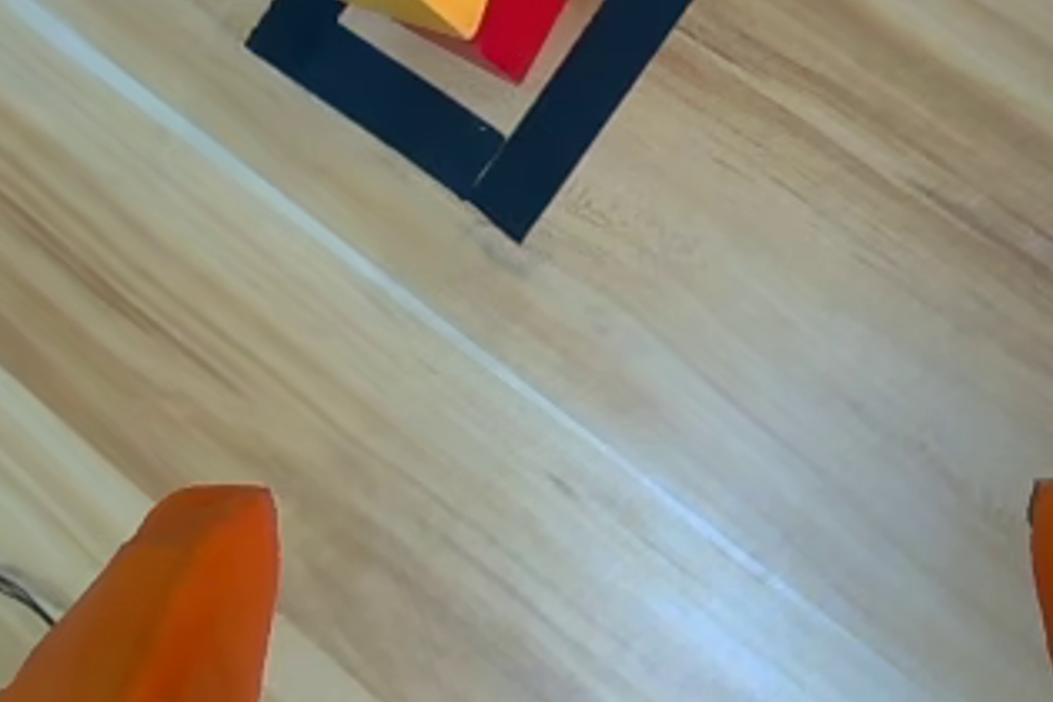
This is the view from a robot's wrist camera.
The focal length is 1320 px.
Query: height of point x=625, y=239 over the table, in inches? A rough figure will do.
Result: 0 in
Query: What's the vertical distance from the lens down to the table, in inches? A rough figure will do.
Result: 13 in
